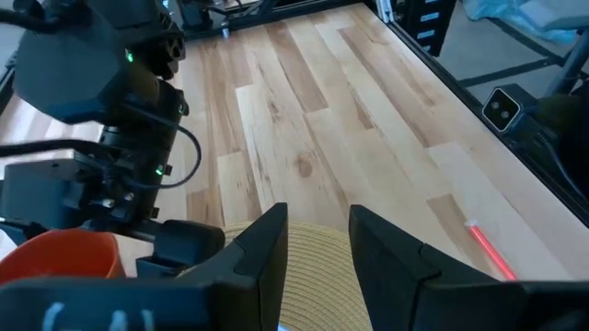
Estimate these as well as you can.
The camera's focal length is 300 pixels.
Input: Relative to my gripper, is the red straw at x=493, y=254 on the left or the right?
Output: Right, as far as I can tell.
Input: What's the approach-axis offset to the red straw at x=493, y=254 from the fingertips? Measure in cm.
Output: Approx. 15.6cm.
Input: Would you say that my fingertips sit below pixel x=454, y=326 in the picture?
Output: No.
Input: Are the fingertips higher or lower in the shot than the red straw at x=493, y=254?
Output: The fingertips are higher in the shot.
